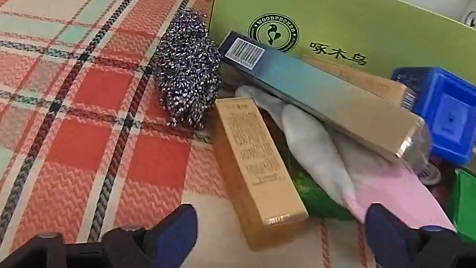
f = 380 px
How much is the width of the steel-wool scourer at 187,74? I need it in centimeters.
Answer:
Approximately 4.1 centimeters.
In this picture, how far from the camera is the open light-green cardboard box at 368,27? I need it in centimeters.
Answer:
Approximately 25.8 centimeters.
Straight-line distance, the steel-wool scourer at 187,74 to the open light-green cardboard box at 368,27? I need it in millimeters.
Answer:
Approximately 130 millimeters.
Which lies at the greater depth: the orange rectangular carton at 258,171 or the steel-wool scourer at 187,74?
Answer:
The steel-wool scourer.
